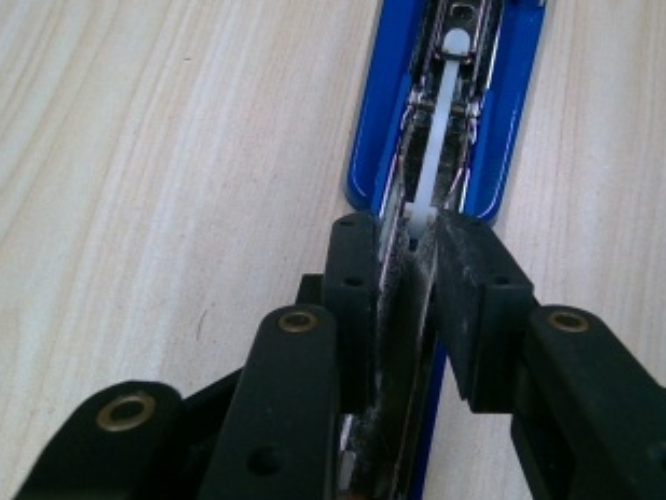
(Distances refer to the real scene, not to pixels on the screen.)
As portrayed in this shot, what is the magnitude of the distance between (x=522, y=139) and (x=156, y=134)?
0.414 ft

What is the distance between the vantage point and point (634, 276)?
13.8cm

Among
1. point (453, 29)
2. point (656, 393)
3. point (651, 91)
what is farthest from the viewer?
point (651, 91)

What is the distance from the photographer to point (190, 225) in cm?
15.6

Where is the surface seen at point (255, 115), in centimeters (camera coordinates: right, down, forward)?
(-2.7, -4.7, 16.6)

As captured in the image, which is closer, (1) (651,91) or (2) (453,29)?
(2) (453,29)

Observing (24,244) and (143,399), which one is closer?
(143,399)

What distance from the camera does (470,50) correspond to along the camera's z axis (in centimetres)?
12.9

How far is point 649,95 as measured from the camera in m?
0.156

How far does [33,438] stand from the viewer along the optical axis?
0.464 ft

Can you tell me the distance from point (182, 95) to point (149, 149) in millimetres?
23

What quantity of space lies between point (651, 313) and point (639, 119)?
0.224 ft

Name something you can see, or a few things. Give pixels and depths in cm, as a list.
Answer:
- stapler [447,113]: 11.6 cm

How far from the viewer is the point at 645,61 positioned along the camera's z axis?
0.524ft

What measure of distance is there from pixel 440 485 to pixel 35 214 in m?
0.153

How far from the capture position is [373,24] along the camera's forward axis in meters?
0.173

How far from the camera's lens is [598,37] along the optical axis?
164mm

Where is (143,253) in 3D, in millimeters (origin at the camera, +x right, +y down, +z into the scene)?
(-60, 1, 155)
